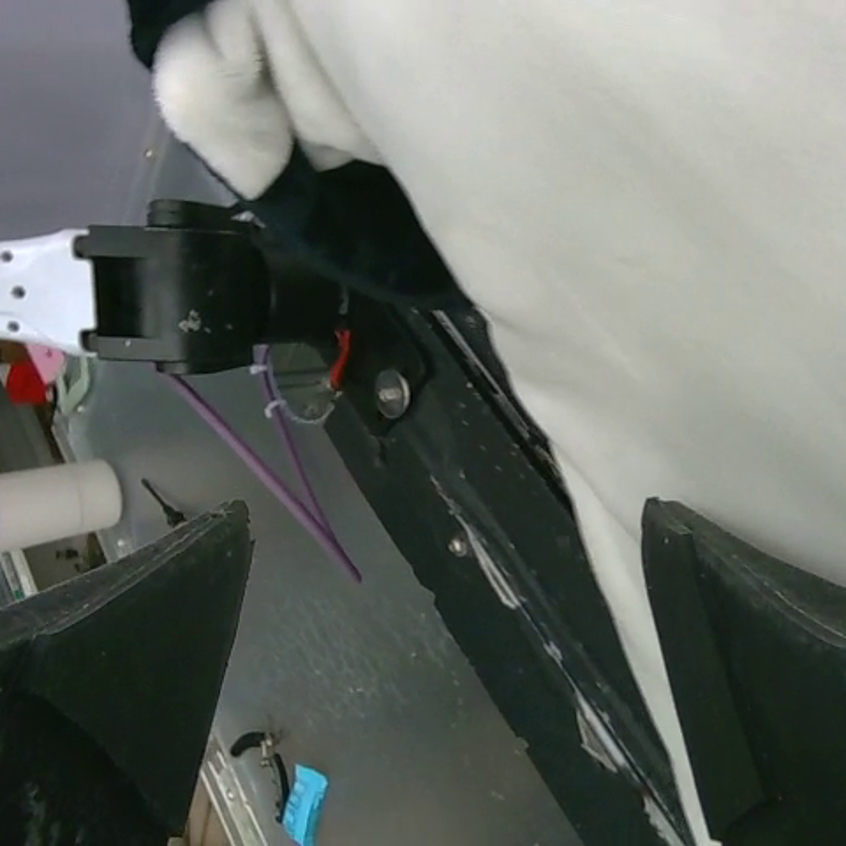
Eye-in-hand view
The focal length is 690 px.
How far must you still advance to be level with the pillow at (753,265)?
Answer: approx. 1.4 centimeters
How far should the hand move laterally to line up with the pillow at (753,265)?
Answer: 5.3 centimeters right
